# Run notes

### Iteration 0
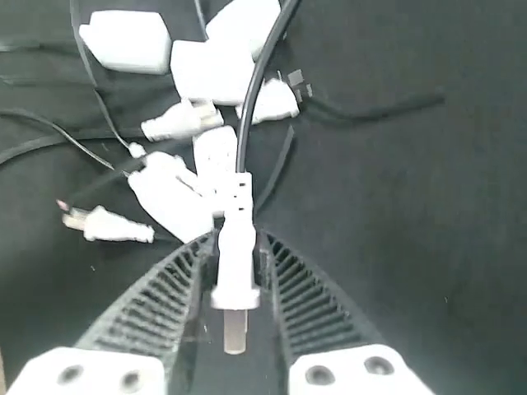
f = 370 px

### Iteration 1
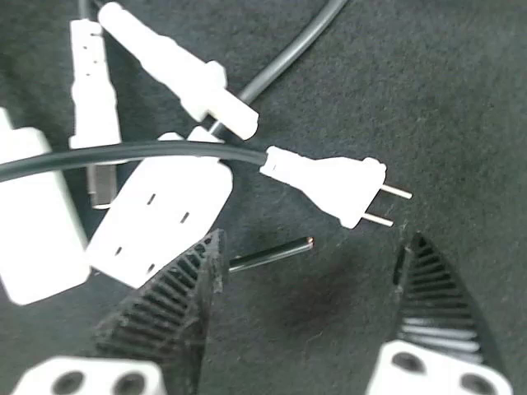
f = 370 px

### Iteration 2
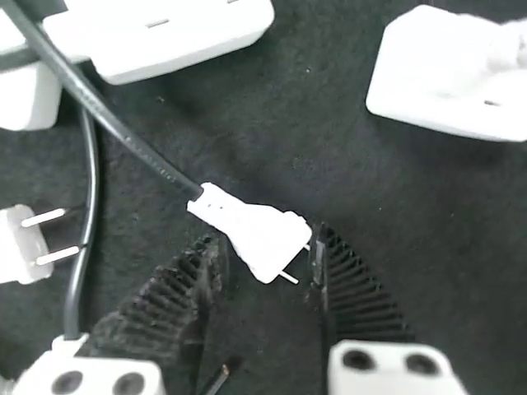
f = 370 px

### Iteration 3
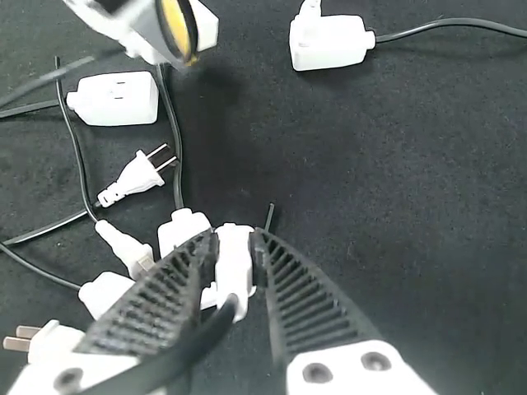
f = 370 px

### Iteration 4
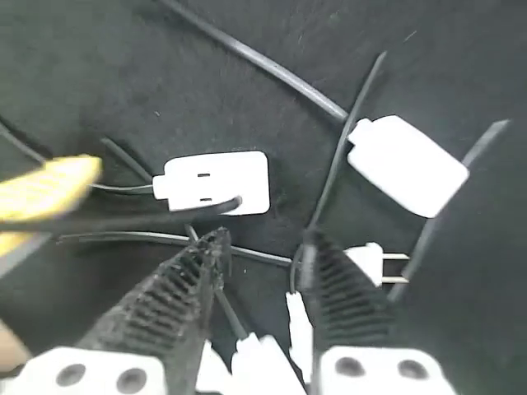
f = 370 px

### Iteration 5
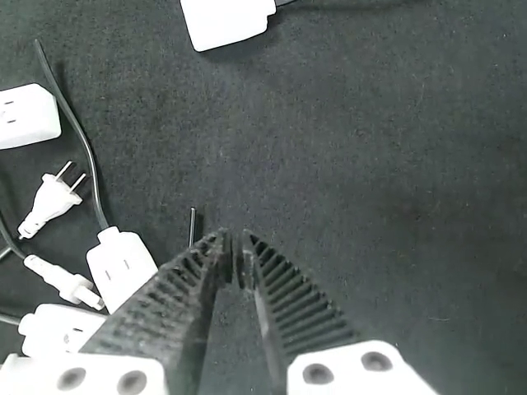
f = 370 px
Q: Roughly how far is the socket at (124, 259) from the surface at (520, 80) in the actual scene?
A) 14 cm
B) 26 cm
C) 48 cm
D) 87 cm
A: B
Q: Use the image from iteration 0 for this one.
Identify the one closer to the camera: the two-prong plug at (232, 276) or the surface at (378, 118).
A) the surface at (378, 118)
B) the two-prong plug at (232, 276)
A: B
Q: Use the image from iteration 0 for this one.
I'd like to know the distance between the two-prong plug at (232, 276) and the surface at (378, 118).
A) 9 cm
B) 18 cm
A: B
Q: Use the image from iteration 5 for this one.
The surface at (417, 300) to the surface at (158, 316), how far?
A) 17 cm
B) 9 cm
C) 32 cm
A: A
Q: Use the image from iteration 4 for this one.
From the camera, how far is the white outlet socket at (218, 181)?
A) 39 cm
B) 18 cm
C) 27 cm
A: B
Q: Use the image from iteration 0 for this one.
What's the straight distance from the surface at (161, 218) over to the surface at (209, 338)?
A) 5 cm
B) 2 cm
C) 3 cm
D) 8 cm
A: D
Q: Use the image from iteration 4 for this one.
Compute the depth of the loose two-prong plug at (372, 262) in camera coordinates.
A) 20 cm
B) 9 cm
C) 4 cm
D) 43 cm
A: A
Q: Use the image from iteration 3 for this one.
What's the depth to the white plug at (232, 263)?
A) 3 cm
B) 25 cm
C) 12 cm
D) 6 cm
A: C
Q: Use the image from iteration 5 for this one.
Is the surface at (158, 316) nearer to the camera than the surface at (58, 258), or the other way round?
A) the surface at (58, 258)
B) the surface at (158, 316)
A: B
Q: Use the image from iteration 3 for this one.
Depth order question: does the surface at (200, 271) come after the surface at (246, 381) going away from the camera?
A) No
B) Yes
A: A
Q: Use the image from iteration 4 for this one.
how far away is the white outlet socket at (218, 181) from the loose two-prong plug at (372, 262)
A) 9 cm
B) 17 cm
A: A
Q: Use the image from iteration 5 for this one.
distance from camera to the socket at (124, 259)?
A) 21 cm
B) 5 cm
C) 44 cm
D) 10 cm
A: A
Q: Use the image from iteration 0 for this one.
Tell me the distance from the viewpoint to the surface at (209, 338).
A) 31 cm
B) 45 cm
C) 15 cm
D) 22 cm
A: D
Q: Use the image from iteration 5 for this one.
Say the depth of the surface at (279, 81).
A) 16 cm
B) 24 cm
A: B
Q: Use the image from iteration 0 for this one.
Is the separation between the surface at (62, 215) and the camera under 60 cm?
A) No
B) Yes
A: B
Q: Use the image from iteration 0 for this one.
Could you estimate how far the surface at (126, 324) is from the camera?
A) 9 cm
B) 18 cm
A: A
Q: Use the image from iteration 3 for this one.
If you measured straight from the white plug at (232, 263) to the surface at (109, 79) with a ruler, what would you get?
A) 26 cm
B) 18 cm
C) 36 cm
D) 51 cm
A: B
